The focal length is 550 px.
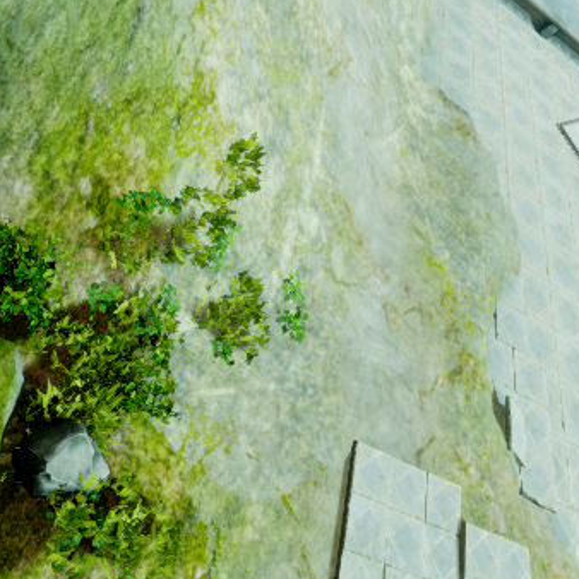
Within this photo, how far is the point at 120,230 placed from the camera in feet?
23.9

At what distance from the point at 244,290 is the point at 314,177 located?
2779 millimetres

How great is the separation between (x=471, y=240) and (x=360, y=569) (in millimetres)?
8112

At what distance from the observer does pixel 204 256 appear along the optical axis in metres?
8.35

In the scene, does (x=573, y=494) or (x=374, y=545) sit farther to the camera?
(x=573, y=494)

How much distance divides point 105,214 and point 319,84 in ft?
17.6

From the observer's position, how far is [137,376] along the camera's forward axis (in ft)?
24.5

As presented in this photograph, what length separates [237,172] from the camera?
8.31m

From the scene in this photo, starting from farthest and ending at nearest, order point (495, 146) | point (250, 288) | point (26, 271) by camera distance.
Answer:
point (495, 146) > point (250, 288) > point (26, 271)

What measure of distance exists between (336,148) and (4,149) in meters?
6.71

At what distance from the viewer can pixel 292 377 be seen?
373 inches

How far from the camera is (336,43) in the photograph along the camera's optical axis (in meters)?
10.7

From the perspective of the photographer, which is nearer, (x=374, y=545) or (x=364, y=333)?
(x=374, y=545)

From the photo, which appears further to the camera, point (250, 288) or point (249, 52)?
point (250, 288)

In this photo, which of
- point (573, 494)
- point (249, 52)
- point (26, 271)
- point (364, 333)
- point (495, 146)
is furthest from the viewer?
point (495, 146)

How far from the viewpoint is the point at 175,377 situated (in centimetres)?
815

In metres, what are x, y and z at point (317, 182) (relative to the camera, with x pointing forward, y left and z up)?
(10.50, -0.54, 2.13)

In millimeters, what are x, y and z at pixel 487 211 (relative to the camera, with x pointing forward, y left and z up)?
(14769, -5309, 2176)

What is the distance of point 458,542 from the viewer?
33.4 feet

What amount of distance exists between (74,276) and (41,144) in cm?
184

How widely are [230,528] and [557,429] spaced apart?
9.26 meters

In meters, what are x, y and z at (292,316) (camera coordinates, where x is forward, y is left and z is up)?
(9.78, -0.03, -0.40)

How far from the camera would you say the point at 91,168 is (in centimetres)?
677
